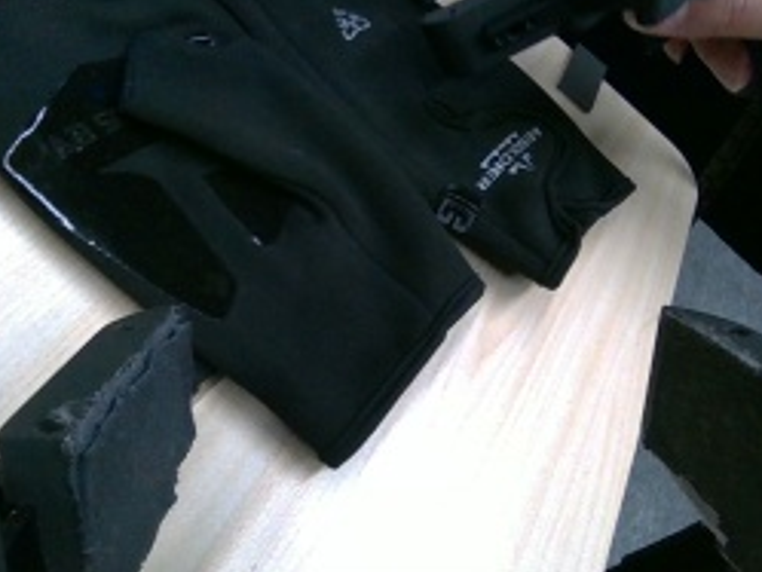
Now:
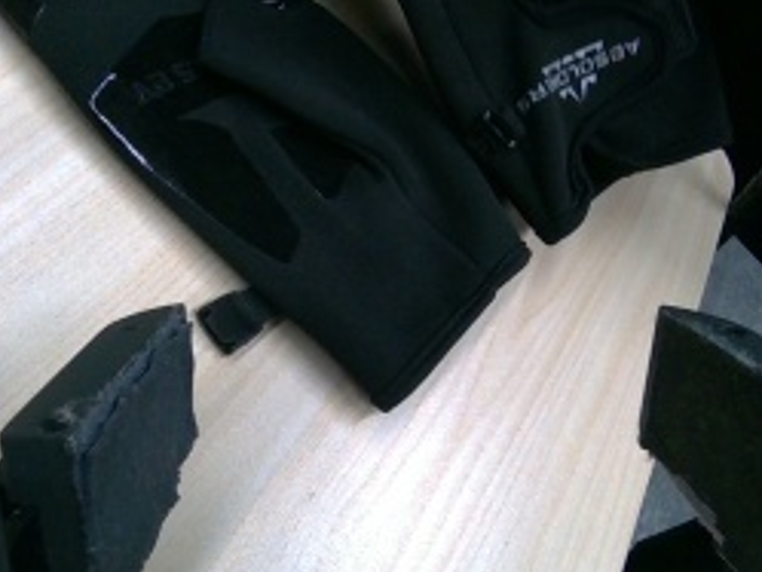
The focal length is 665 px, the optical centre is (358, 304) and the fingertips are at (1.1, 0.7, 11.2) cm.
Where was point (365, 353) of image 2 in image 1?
[311, 407]
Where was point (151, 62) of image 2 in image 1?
[70, 113]
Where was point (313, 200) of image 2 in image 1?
[251, 247]
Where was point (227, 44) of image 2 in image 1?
[153, 88]
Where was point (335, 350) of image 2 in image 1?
[277, 406]
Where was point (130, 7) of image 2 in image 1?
[44, 57]
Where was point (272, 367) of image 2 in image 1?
[210, 429]
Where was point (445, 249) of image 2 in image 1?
[392, 290]
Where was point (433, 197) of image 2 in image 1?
[378, 235]
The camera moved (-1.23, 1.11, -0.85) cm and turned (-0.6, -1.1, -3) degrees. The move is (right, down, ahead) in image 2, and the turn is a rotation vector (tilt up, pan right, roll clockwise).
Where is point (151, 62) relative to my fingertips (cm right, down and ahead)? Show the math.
In image 1: (70, 113)
Lens distortion: small
With the camera's turn undone = (70, 113) rotated by (0.6, 1.1, 3) degrees = (95, 93)
Shift in x = 95 - 151 = -56 px
Pixels from centre = 95 - 358 = -263 px
Depth = (focal length * move right - pixels from centre * move ahead) / shift = (665 * (-1.23) - (-263) * (-0.85)) / (-56) = (-817.95 - 223.55) / (-56) = -1041.5 / (-56) = 18.6 cm
Right of the camera = (x - centre x) * depth / focal length = (151 - 358) * 18.6 / 665 = -5.8 cm
Down from the camera = (y - centre y) * depth / focal length = (62 - 304) * 18.6 / 665 = -6.8 cm
From the fingertips = (right, down, depth) - fingertips = (-5.8, -6.8, 18.6) - (1.1, 0.7, 11.2) = (-6.9, -7.5, 7.4) cm
Would closing now pinch that exact spot? no
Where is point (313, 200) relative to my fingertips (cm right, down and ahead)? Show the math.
In image 1: (251, 247)
Lens distortion: small
With the camera's turn undone = (251, 247) rotated by (0.6, 1.1, 3) degrees = (267, 235)
Shift in x = 267 - 313 = -46 px
Pixels from centre = 267 - 358 = -91 px
Depth = (focal length * move right - pixels from centre * move ahead) / shift = (665 * (-1.23) - (-91) * (-0.85)) / (-46) = (-817.95 - 77.35) / (-46) = -895.3 / (-46) = 19.5 cm
Right of the camera = (x - centre x) * depth / focal length = (313 - 358) * 19.5 / 665 = -1.3 cm
Down from the camera = (y - centre y) * depth / focal length = (200 - 304) * 19.5 / 665 = -3.0 cm
From the fingertips = (right, down, depth) - fingertips = (-1.3, -3.0, 19.5) - (1.1, 0.7, 11.2) = (-2.4, -3.7, 8.3) cm
Would closing now pinch that exact spot? no
